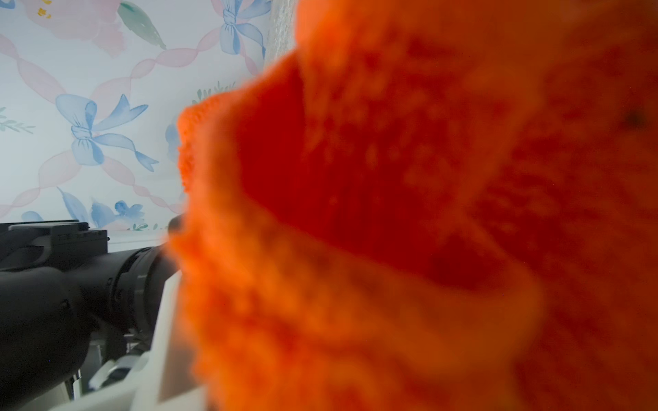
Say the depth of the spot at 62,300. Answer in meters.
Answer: 0.112 meters
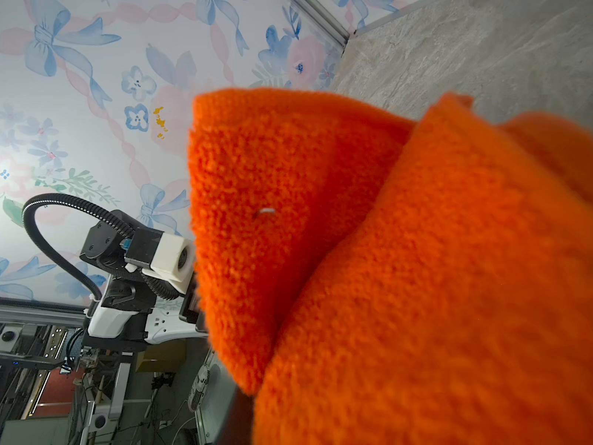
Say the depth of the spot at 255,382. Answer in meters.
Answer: 0.062 meters
